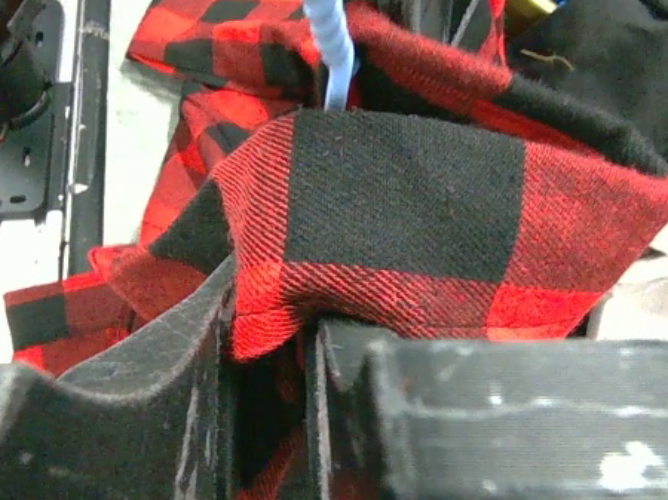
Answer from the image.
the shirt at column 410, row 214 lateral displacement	0.021 m to the right
